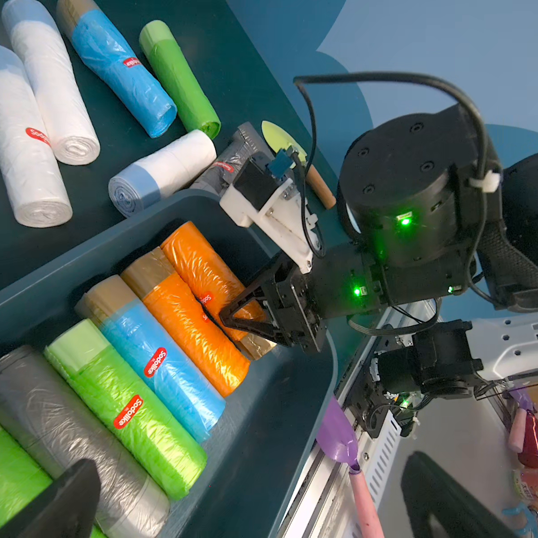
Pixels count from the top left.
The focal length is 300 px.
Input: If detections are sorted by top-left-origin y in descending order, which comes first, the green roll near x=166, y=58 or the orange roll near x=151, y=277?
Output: The orange roll
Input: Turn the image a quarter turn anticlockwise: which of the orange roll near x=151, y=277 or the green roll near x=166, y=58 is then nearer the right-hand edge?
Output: The orange roll
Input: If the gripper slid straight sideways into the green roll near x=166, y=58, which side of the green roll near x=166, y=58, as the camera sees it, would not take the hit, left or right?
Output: Left
